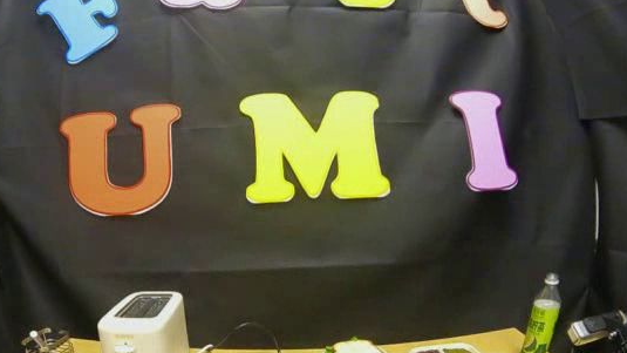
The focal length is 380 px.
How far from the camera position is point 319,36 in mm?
912

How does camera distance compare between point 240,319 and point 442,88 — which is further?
point 442,88

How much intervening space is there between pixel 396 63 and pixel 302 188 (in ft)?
1.489

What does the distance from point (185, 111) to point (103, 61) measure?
0.273m

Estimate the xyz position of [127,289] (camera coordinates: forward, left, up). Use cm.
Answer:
(75.6, 43.0, -29.5)

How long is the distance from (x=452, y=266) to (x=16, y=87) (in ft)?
4.073

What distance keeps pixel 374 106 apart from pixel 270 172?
0.326 metres

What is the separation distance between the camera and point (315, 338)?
2.696ft

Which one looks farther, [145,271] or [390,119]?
[390,119]

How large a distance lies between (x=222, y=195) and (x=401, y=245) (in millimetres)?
447

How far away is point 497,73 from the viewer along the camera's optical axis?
0.935 meters

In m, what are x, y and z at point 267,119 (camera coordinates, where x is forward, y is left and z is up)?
(0.873, 0.102, 0.154)

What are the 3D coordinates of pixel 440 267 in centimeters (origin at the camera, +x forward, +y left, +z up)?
(88.7, -33.0, -24.0)

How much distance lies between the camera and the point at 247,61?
34.55 inches

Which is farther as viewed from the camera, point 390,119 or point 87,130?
point 390,119

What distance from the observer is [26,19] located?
2.475 ft

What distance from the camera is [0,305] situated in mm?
646

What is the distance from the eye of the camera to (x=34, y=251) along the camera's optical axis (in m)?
0.712

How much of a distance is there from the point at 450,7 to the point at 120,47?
929 millimetres

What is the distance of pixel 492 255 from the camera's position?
0.909 meters

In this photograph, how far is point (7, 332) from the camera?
2.109ft
